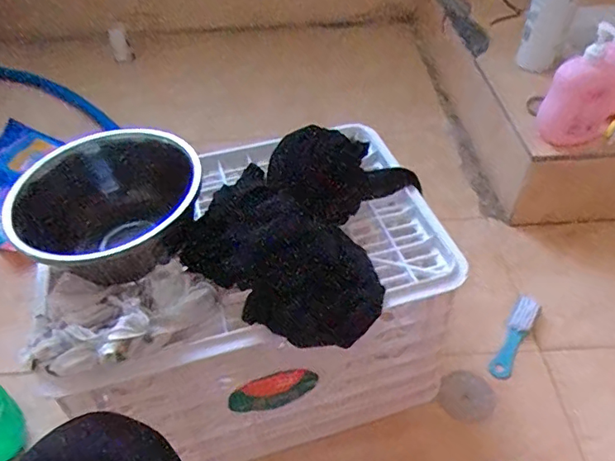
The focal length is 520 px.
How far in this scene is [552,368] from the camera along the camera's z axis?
776mm

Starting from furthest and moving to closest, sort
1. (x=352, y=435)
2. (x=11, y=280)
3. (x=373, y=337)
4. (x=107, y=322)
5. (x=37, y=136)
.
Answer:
1. (x=37, y=136)
2. (x=11, y=280)
3. (x=352, y=435)
4. (x=373, y=337)
5. (x=107, y=322)

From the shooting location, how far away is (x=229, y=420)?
0.630 meters

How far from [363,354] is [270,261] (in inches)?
6.93

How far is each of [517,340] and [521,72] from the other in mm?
586

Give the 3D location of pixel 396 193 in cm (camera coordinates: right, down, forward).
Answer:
(11.7, -4.9, 68.4)

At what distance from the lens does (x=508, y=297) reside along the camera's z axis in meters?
0.892

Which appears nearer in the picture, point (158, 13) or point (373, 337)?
point (373, 337)

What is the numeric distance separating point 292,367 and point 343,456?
8.84 inches

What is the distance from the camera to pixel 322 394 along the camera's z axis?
0.663 meters

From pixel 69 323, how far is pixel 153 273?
3.59 inches

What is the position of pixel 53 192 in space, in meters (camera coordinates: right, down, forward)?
(-0.306, -0.045, 0.622)

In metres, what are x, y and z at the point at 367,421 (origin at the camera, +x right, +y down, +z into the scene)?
(0.084, 0.270, 0.729)

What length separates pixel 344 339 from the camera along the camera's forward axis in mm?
539

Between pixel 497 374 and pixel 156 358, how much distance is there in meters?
0.517

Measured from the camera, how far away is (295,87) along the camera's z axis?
1265 millimetres

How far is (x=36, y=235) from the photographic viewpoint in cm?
70.2

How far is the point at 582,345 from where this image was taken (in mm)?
841

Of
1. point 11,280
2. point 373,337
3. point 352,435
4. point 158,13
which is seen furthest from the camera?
point 11,280

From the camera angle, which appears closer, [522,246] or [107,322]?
[107,322]

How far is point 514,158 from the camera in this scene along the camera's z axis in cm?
99.7

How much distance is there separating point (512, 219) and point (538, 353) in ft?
0.971

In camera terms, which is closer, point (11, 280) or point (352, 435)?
point (352, 435)
